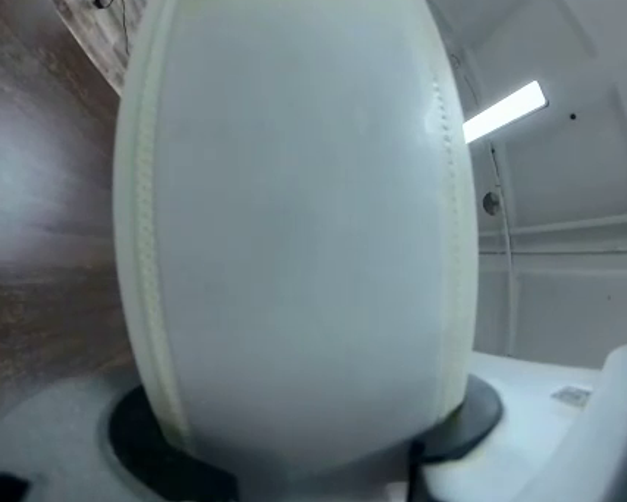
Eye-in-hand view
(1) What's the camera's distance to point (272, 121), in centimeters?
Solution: 5.8 centimeters
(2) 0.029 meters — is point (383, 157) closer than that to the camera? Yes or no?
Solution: no
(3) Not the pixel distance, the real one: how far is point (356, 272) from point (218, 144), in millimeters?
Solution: 56 millimeters
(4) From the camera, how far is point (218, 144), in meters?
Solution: 0.057 meters
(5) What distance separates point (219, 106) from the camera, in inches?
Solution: 2.2 inches
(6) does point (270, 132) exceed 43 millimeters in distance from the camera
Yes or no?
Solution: yes
